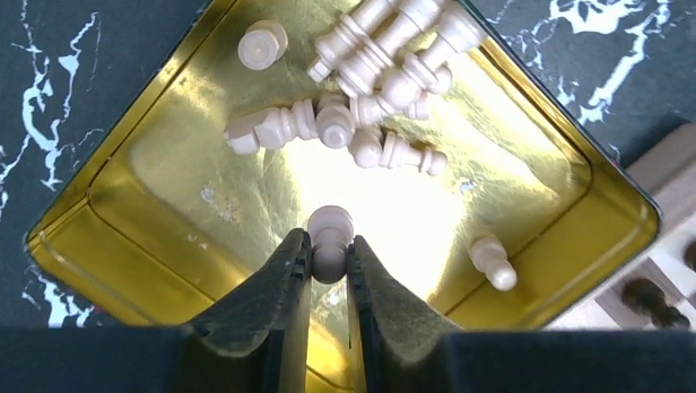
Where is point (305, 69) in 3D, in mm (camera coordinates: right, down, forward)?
(-18, -52, 200)

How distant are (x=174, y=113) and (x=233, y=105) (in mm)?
25

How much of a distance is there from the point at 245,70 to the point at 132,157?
0.064 meters

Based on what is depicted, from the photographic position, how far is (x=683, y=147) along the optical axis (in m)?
0.208

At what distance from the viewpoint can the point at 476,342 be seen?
1.30 inches

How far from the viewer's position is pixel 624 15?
200 millimetres

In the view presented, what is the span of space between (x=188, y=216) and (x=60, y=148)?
0.207 feet

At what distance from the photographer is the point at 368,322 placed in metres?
0.080

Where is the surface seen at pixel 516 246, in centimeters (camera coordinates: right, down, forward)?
(8.0, 2.4, 23.3)

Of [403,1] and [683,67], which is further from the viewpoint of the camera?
[683,67]

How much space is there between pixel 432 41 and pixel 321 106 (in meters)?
0.050

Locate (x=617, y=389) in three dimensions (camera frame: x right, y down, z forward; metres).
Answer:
(0.017, 0.012, 0.031)

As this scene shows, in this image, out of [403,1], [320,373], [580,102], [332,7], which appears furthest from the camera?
[320,373]

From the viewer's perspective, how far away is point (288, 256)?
11.7 centimetres

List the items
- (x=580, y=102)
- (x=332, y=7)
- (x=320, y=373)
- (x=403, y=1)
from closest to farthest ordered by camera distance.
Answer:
(x=403, y=1) < (x=332, y=7) < (x=580, y=102) < (x=320, y=373)

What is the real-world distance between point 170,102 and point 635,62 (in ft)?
0.649

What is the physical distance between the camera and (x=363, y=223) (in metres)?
0.226

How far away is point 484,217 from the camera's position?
0.746 feet

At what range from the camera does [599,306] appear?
223 millimetres

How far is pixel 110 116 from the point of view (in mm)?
207

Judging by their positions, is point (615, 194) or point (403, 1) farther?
point (615, 194)

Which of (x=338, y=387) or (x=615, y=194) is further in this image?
(x=338, y=387)

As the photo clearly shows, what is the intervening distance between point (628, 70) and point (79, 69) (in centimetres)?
23.2
